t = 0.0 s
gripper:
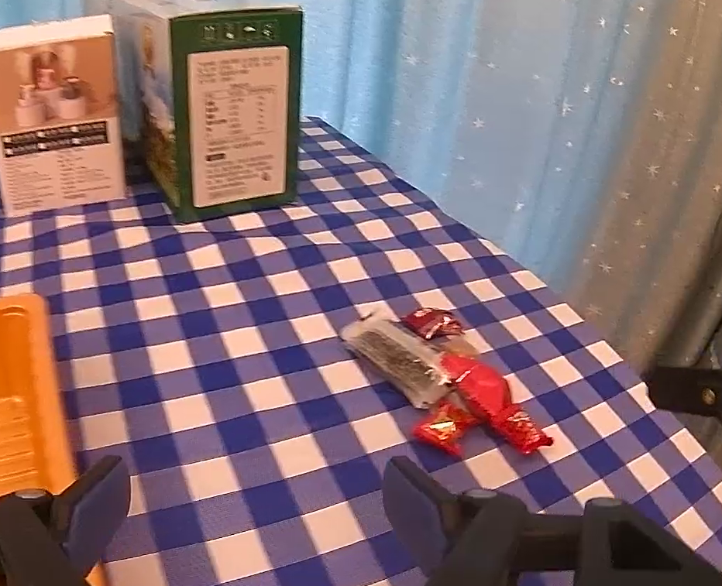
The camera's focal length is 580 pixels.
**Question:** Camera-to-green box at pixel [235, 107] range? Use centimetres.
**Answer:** 49.9 centimeters.

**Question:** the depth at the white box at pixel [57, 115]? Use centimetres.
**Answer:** 49.0 centimeters.

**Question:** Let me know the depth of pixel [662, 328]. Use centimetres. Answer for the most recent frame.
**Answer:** 124.1 centimeters.

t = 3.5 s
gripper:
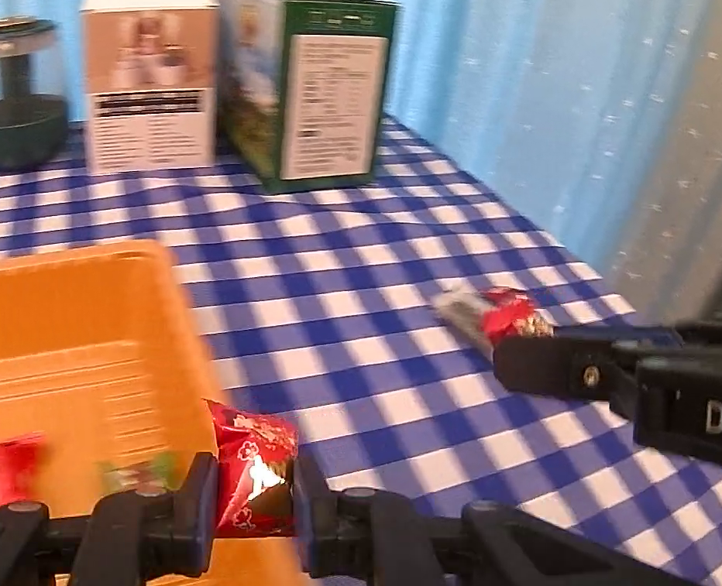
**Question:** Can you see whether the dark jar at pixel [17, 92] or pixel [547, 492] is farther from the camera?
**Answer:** The dark jar at pixel [17, 92].

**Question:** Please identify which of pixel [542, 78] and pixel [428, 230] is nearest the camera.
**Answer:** Pixel [428, 230].

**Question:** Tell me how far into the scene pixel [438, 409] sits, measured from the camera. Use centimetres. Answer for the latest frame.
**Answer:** 39.0 centimeters.

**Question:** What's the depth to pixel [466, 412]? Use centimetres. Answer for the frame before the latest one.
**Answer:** 36.7 centimeters.

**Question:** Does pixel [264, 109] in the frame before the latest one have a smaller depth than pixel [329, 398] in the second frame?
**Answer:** No.

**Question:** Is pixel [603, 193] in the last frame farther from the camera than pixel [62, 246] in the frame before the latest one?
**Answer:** Yes.

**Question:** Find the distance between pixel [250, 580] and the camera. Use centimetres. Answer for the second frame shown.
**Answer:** 21.9 centimeters.

